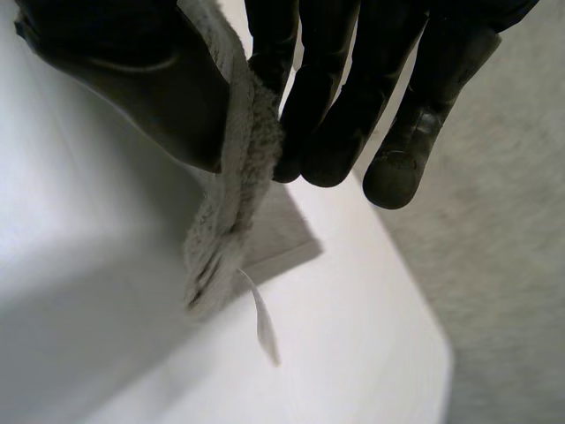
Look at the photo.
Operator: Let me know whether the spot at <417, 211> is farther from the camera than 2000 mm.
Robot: no
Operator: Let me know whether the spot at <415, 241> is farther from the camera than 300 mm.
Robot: yes
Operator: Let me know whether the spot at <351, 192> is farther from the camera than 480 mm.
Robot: yes
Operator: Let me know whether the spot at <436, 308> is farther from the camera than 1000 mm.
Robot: no
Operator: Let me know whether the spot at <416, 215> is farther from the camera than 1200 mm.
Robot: no
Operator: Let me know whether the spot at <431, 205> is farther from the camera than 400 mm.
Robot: yes
